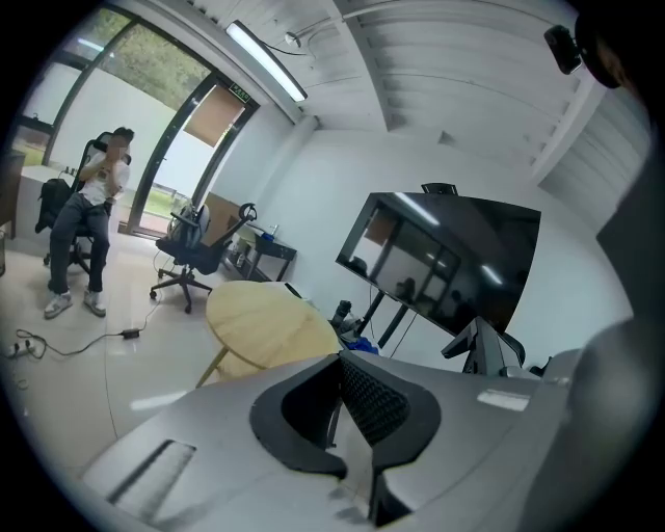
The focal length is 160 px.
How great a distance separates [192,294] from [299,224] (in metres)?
1.355

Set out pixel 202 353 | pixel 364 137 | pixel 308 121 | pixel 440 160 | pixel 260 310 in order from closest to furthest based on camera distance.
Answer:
pixel 260 310 → pixel 202 353 → pixel 440 160 → pixel 364 137 → pixel 308 121

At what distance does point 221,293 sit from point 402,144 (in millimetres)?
2006

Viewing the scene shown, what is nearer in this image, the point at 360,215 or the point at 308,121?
the point at 360,215

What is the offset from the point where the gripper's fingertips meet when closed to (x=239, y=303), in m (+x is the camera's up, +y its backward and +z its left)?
(-0.092, -0.427, 0.368)

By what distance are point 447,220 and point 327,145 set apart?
1.880 meters

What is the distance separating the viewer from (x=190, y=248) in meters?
1.018

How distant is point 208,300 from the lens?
44.2cm

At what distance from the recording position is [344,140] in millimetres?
1689

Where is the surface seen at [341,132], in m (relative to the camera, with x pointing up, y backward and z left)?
(1.816, -1.740, -0.104)

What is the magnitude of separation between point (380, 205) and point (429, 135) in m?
1.162

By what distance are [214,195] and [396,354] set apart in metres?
2.694

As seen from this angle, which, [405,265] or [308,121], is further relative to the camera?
[308,121]

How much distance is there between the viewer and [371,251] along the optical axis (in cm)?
105.0

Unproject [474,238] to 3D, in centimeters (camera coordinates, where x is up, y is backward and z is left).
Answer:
(13.1, -58.9, -66.7)

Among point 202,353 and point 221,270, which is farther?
point 221,270

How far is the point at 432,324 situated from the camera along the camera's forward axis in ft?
3.379

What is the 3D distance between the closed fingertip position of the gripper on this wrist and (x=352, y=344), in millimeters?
814

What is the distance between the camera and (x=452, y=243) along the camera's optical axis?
26.33 inches

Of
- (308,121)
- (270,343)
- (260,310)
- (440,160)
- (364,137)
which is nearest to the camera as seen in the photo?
(270,343)

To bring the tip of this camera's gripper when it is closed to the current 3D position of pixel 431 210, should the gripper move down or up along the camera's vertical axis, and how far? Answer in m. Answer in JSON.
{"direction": "up", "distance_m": 0.377}

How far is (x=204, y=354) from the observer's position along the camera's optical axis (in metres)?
0.778

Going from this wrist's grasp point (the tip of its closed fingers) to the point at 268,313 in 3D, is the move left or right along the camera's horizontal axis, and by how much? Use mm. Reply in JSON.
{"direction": "left", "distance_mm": 271}

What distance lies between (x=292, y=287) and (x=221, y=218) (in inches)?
55.93

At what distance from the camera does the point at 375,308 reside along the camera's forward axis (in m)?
1.026

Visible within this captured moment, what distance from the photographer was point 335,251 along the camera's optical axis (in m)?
1.516

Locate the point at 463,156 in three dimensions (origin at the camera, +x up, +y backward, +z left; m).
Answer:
(1.058, -1.055, -1.253)
